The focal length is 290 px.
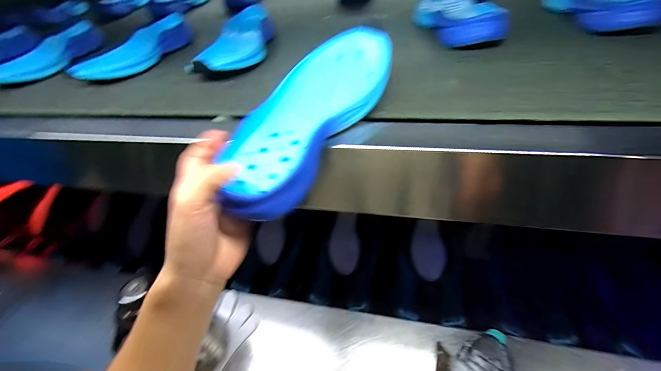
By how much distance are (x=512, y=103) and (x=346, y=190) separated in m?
0.468

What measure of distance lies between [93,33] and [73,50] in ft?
0.255

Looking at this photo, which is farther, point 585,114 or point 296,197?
point 585,114

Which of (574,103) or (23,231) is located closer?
(574,103)

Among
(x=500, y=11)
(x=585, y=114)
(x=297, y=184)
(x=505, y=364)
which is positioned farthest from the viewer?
(x=505, y=364)

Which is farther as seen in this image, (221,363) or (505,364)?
(221,363)

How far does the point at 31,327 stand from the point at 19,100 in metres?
0.594

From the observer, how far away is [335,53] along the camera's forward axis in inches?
12.63

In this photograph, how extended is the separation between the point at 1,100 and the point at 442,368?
79.6 centimetres

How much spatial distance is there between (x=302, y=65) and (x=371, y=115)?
0.298ft

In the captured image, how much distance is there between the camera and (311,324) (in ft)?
1.900

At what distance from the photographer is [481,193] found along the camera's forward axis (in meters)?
0.500

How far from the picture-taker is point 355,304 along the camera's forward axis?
2.087 feet

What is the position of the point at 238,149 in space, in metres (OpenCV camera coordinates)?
(-0.081, -0.032, 0.258)

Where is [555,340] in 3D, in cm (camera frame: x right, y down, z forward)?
(42.7, 29.3, 55.5)

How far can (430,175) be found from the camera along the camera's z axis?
718 mm

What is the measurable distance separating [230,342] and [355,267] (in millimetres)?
297

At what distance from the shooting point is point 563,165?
48.9 centimetres

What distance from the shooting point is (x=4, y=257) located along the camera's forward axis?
0.839 metres

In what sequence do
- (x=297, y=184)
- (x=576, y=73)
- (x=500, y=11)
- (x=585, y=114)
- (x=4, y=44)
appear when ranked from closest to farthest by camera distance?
1. (x=297, y=184)
2. (x=585, y=114)
3. (x=576, y=73)
4. (x=500, y=11)
5. (x=4, y=44)

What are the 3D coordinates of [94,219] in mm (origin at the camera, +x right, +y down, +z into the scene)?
(-761, 109, 944)

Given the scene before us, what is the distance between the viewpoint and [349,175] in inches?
28.66

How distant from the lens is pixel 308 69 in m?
0.310
